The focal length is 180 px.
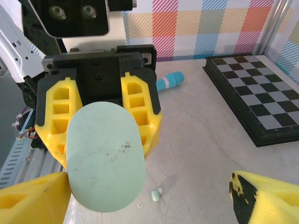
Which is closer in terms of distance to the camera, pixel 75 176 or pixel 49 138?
pixel 75 176

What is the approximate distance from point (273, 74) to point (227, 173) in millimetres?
376

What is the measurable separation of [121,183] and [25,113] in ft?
1.804

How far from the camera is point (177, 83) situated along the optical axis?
0.575m

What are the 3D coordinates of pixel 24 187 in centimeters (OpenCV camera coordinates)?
(-5.0, 3.0, 7.3)

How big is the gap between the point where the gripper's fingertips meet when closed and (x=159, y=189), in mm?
294

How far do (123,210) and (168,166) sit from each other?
5.05 inches

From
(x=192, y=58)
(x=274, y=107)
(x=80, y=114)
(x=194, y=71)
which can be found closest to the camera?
(x=80, y=114)

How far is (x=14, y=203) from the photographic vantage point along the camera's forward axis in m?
0.071

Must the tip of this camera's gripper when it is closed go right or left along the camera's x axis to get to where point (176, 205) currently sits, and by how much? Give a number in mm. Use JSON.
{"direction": "right", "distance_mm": 53}

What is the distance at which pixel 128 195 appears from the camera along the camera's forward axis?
9.0 centimetres

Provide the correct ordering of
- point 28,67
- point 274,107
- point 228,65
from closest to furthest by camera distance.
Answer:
point 28,67 → point 274,107 → point 228,65

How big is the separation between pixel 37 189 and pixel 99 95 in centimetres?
11.0

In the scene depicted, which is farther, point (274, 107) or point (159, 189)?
point (274, 107)

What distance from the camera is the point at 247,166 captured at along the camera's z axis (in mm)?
395

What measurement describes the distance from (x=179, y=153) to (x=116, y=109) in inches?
13.47

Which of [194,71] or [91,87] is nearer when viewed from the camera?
[91,87]

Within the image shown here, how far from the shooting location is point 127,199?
0.090 m

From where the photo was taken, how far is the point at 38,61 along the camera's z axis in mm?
382

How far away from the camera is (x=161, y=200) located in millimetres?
351

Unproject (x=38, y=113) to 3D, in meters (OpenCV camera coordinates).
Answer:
(-0.071, 0.000, 0.118)

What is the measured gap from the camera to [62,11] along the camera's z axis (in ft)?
0.352

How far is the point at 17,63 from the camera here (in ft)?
1.158

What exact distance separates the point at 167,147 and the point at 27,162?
0.320 metres

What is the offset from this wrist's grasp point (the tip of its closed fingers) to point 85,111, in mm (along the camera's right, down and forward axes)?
(-36, -36, 10)

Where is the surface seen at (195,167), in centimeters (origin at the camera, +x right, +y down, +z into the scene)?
(10.5, 11.9, 39.8)

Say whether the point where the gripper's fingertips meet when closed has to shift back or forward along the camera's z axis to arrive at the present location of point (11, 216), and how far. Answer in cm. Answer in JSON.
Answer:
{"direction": "back", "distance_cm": 3.6}
